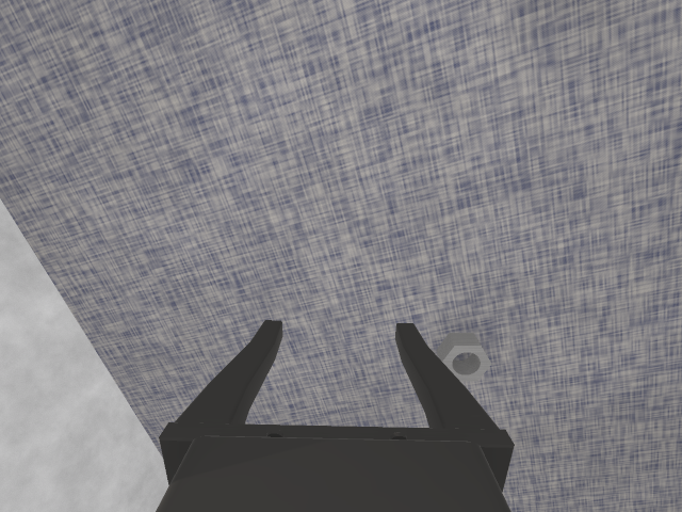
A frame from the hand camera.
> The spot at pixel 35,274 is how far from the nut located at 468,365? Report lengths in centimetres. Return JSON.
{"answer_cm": 56.0}
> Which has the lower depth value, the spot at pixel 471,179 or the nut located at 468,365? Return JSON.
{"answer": "spot at pixel 471,179"}
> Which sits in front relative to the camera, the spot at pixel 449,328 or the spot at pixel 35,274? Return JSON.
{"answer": "spot at pixel 449,328"}
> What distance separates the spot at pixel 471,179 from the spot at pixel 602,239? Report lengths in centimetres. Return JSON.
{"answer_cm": 7.9}
